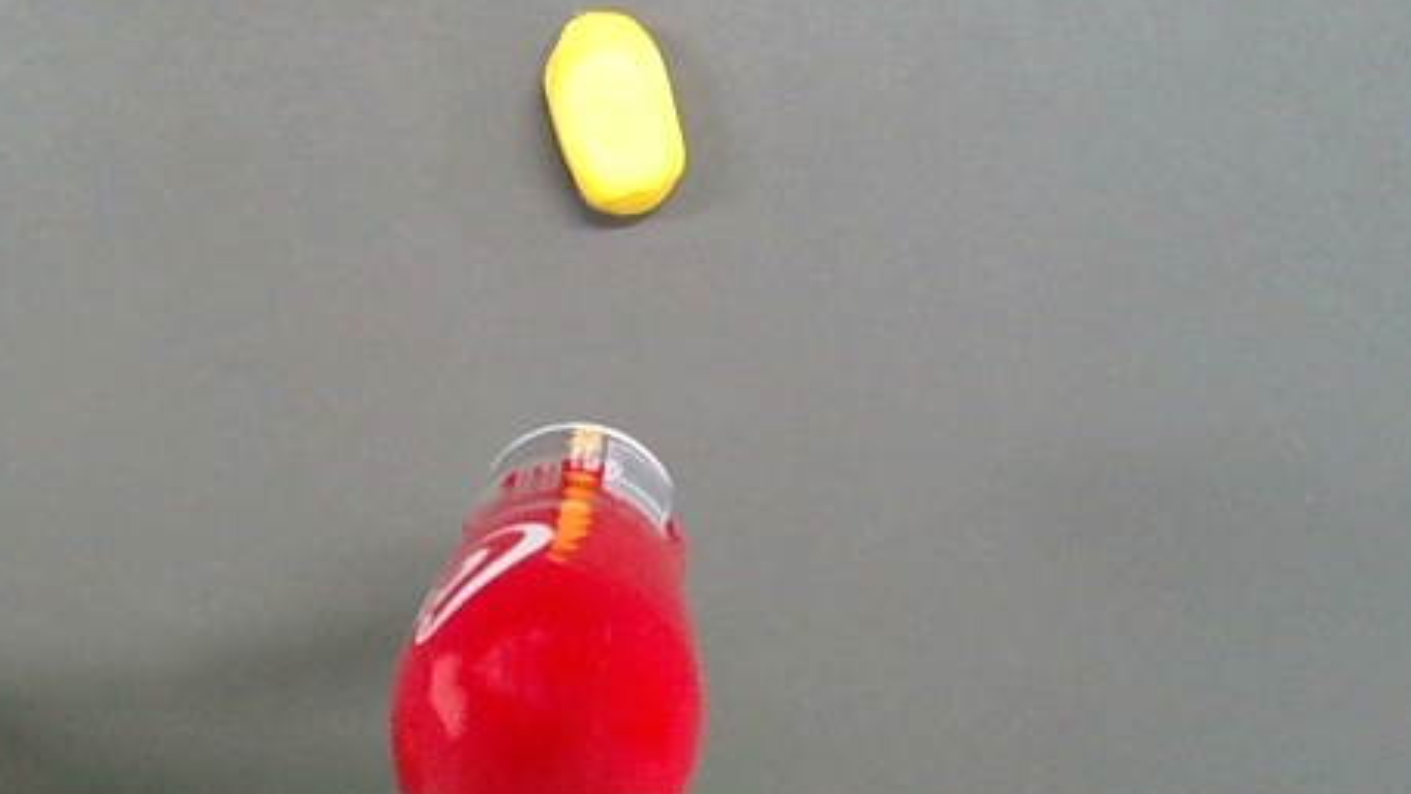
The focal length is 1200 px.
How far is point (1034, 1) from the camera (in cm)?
50.9
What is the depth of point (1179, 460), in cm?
56.1
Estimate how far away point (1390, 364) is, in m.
0.549
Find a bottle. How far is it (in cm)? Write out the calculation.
Location: (544, 718)
Opposite edges: (398, 778), (680, 791)
Span in the image = √((680 − 398)² + (791 − 778)²) = 282 px
Real span ≈ 4.0 cm
Depth = focal length × real span / span in the image = 1200 × 4.0 / 282 = 17.0 cm
